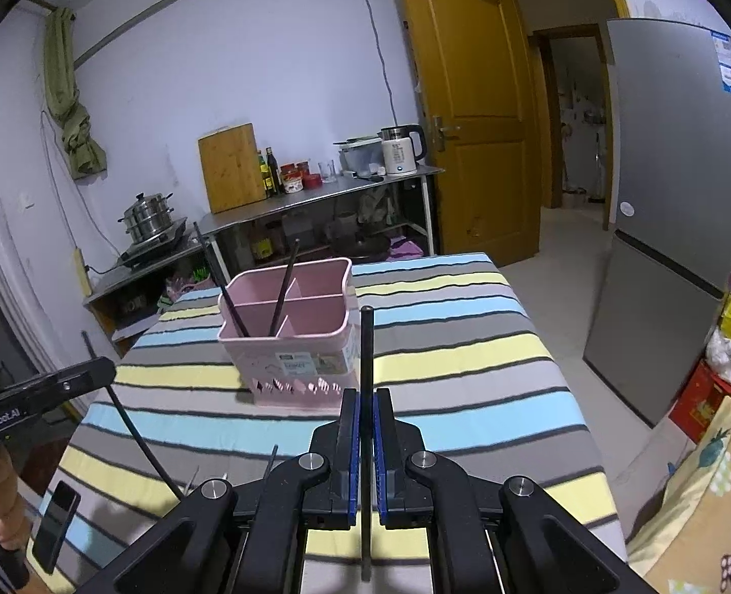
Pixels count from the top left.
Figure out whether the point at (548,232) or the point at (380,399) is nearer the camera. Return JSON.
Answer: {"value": "point at (380,399)"}
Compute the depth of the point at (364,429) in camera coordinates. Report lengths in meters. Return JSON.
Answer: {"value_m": 0.10}
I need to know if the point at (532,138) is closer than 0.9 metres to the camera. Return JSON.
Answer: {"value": false}
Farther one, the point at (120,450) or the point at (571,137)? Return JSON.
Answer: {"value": "point at (571,137)"}
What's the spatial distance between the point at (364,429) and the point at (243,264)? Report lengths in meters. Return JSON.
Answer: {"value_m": 1.62}
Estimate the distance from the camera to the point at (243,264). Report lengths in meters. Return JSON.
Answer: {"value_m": 1.57}
